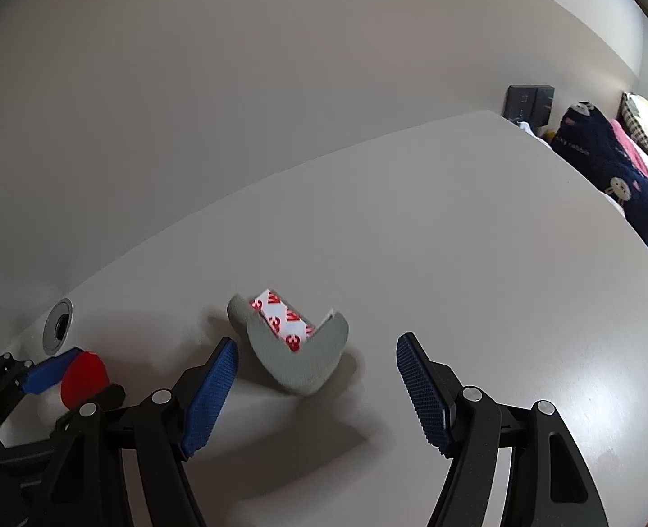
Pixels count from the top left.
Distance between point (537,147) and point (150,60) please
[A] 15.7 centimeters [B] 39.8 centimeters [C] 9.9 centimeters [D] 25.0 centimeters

B

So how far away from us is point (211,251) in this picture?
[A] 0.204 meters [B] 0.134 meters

A

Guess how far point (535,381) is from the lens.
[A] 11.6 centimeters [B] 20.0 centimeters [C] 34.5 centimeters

A

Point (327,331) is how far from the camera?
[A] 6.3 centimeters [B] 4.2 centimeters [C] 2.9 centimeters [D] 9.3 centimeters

D

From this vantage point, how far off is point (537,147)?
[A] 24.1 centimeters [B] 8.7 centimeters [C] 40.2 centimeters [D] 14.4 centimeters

A

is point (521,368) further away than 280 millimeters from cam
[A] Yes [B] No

B

